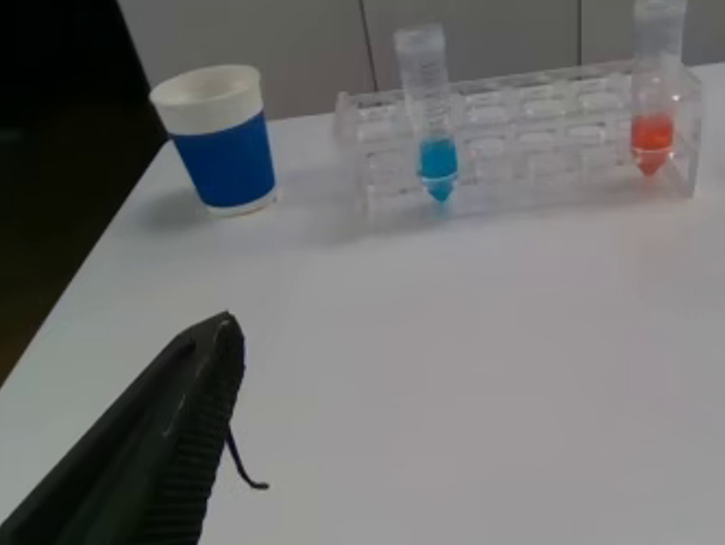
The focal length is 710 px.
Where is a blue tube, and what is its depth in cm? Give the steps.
Location: (427, 129)
Edge pixels: (416, 26), (448, 200)
Apparent size = sqrt((448 - 416)^2 + (200 - 26)^2) = 177 px
Real size ≈ 11.1 cm
Depth = focal length * real size / apparent size = 710 * 11.1 / 177 = 44.5 cm
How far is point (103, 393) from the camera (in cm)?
39.3
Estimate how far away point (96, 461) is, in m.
0.084
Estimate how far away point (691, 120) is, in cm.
45.3
